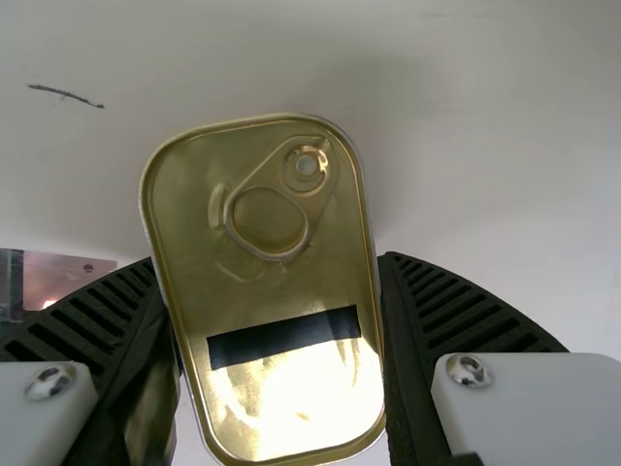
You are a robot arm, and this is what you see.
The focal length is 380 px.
Prompt: how long is the thing, the dark strip
Measure in inches. Number only.
Response: 1.6

Prompt: How much distance lies between the dark strip at column 280, row 337 and the gold tin at column 267, row 290, point to point? Measure in inches. Number only.
Response: 0.5

